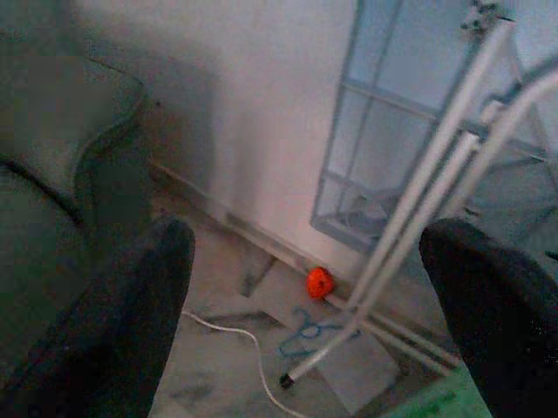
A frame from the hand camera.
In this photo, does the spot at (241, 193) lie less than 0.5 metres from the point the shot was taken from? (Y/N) N.
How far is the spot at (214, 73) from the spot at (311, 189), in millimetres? 396 millimetres.
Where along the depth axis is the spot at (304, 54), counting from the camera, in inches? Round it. 30 inches.
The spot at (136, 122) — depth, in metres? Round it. 0.68 metres.
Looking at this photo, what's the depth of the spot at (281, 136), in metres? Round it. 0.90 metres.
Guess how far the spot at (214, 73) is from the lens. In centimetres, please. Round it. 93 centimetres.
